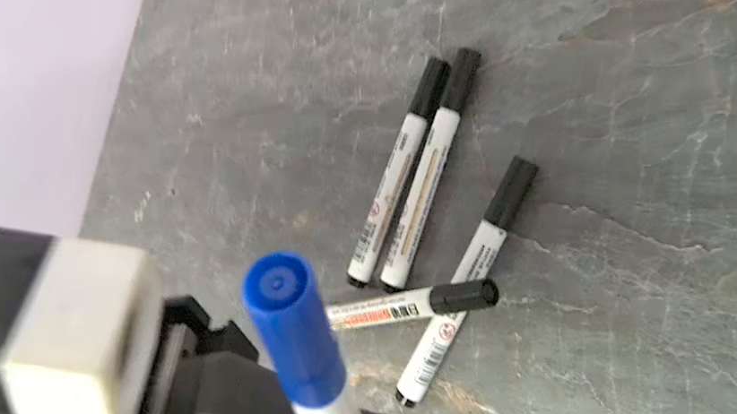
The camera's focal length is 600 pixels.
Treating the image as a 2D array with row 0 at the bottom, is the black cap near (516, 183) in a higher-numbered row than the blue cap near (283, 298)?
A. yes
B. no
A
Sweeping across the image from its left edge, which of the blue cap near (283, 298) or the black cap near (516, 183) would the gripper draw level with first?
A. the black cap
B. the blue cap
B
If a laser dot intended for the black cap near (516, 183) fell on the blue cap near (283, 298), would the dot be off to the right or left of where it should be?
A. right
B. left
B
